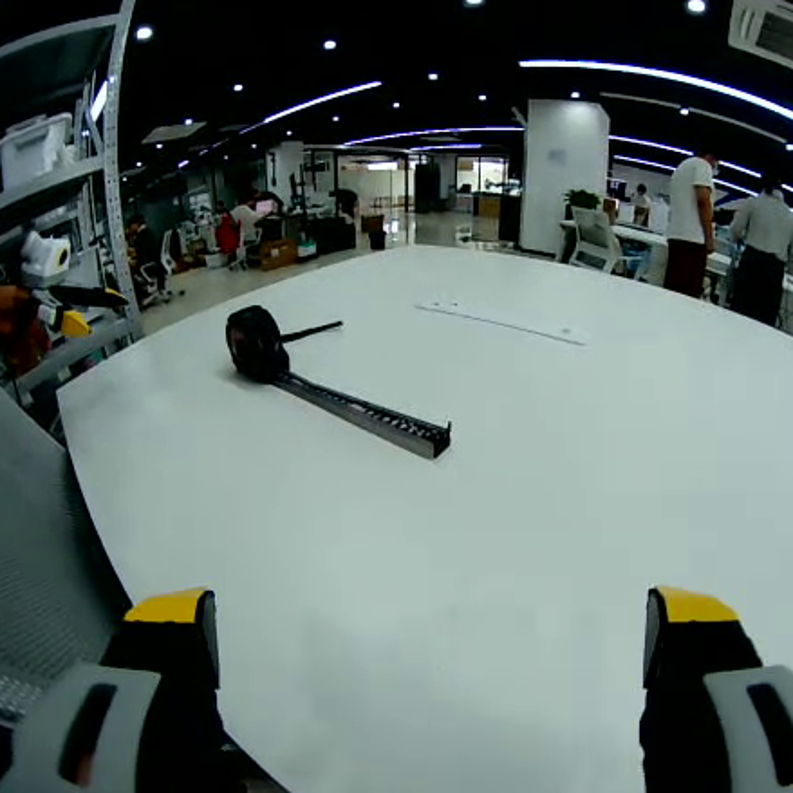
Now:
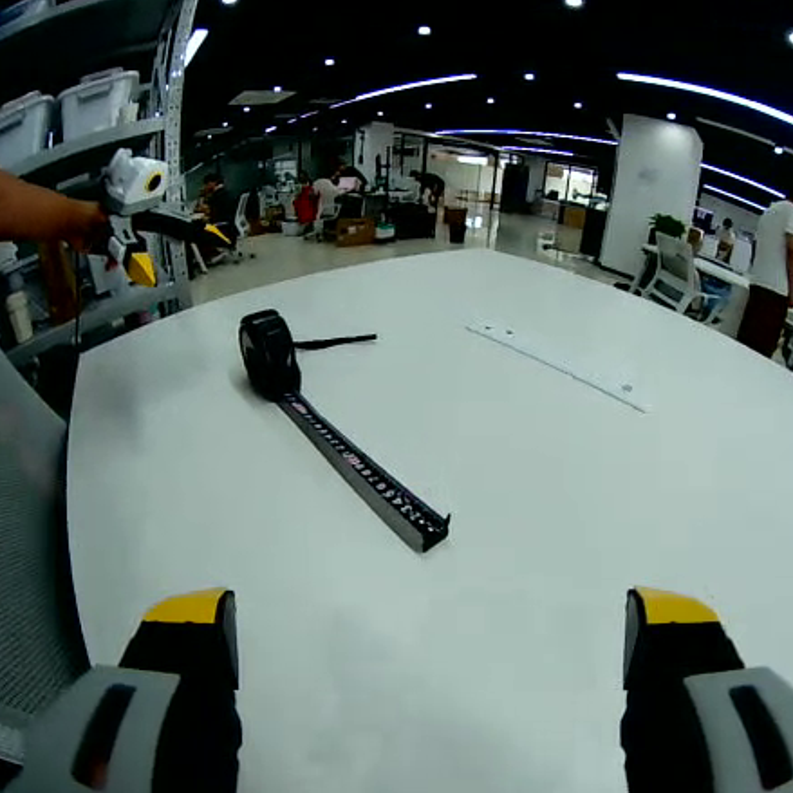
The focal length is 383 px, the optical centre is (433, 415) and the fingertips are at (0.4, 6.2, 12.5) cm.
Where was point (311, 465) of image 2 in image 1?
[320, 422]
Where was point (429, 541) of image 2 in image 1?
[438, 446]
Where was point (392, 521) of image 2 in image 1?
[405, 442]
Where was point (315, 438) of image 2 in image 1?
[317, 400]
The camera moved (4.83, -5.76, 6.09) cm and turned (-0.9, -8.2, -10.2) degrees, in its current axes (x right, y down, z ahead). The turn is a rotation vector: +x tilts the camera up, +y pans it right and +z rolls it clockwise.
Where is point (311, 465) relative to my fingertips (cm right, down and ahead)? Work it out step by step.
Match in image 1: (320, 422)
Lens distortion: small
With the camera's turn undone = (320, 422) rotated by (0.9, 8.2, 10.2) degrees = (378, 401)
Disparity in x = 378 - 311 = 67 px
Pixels from centre = 378 - 433 = -55 px
Depth = (focal length * move right - pixels from centre * move ahead) / disparity = (383 * 4.83 - (-55) * 6.09) / 67 = (1849.89 - (-334.95)) / 67 = 2184.84 / 67 = 32.6 cm
Right of the camera ~ -10.8 cm
Down from the camera ~ 4.4 cm
From the fingertips = (right, down, depth) - fingertips = (-10.8, 4.4, 32.6) - (0.4, 6.2, 12.5) = (-11.2, -1.8, 20.1) cm
Between the fingers? no
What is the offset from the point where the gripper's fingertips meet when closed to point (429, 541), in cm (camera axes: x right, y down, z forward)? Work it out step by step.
Match in image 1: (438, 446)
Lens distortion: small
With the camera's turn undone = (438, 446) rotated by (0.9, 8.2, 10.2) degrees = (488, 446)
Disparity in y = 446 - 541 = -95 px
Pixels from centre = 446 - 415 = 31 px
Depth = (focal length * move down - pixels from centre * move ahead) / disparity = (383 * (-5.76) - 31 * 6.09) / (-95) = (-2206.08 - 188.79) / (-95) = -2394.87 / (-95) = 25.2 cm
Right of the camera ~ -0.3 cm
Down from the camera ~ 8.6 cm
From the fingertips = (right, down, depth) - fingertips = (-0.3, 8.6, 25.2) - (0.4, 6.2, 12.5) = (-0.7, 2.4, 12.7) cm
Between the fingers? no
